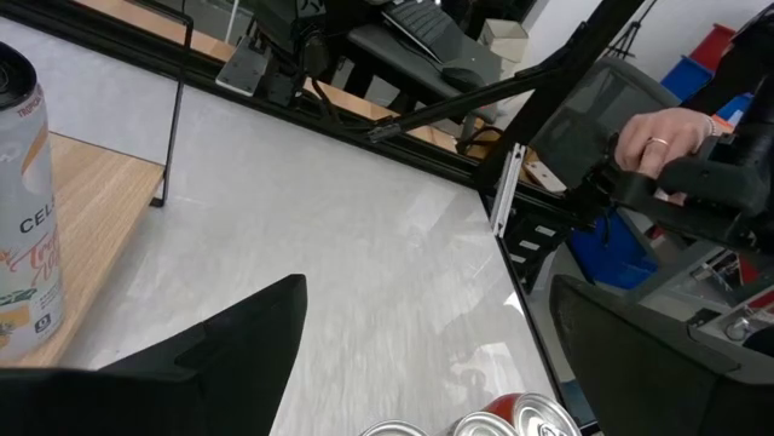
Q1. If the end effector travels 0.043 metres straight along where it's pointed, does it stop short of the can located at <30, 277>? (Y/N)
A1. Y

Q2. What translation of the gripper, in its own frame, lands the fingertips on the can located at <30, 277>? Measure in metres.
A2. left: 0.174 metres, then down: 0.029 metres, then forward: 0.060 metres

